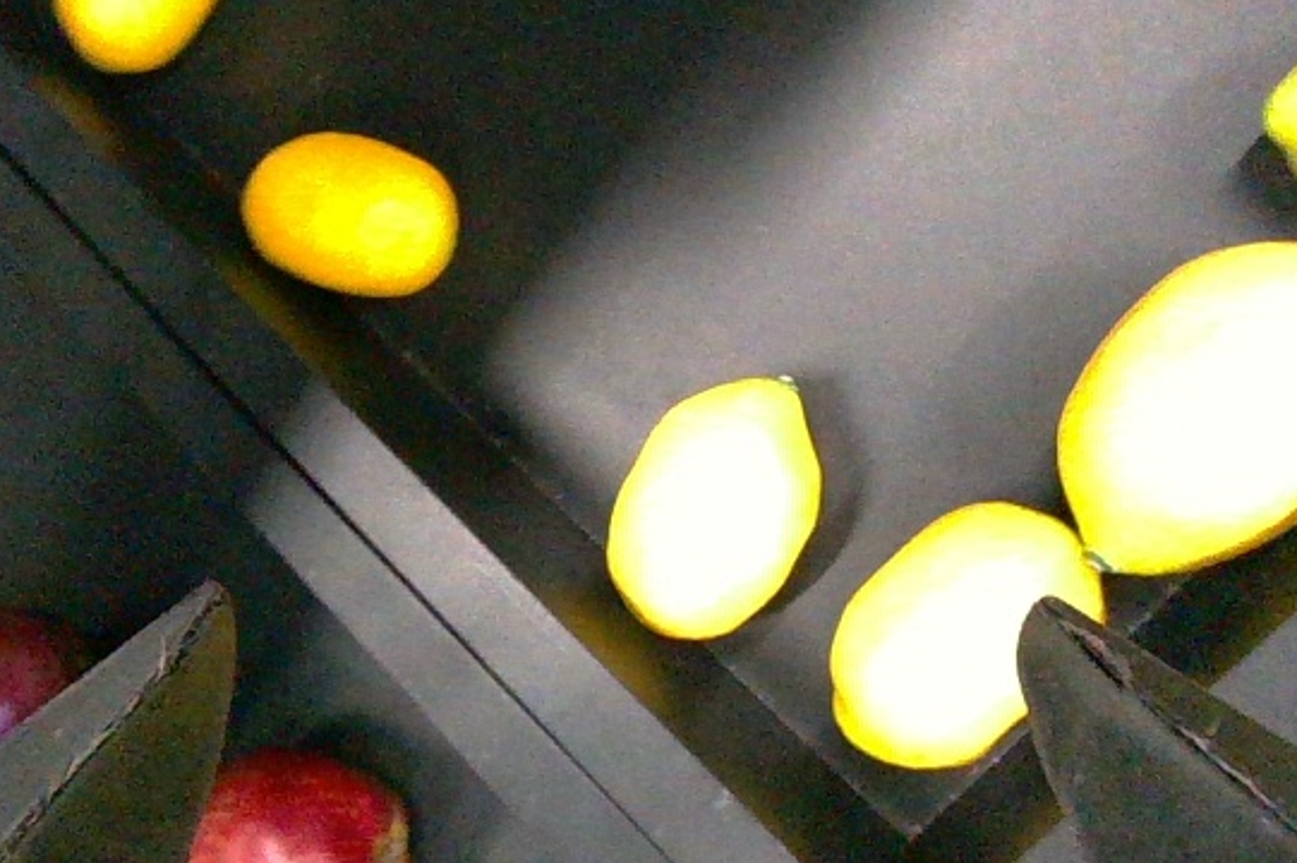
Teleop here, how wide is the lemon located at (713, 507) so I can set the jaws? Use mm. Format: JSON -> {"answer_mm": 53}
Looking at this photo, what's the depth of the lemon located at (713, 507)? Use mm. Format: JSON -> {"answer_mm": 266}
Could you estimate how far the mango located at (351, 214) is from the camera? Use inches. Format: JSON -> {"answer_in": 12.8}
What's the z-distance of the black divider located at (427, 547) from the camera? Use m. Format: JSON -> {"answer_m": 0.281}
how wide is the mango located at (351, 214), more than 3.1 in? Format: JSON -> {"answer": false}
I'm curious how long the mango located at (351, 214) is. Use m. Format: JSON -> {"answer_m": 0.079}
